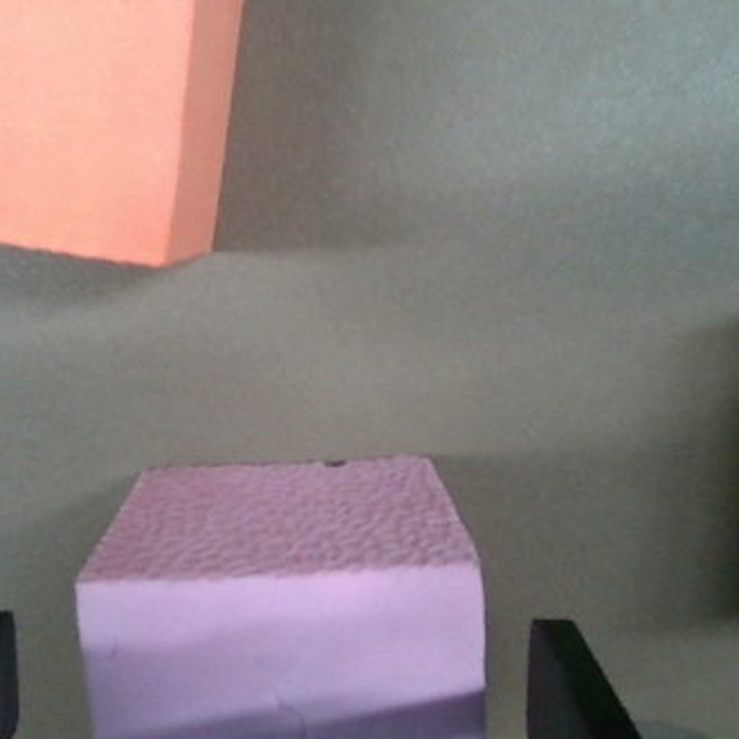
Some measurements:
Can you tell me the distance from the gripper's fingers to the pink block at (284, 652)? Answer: 40 mm
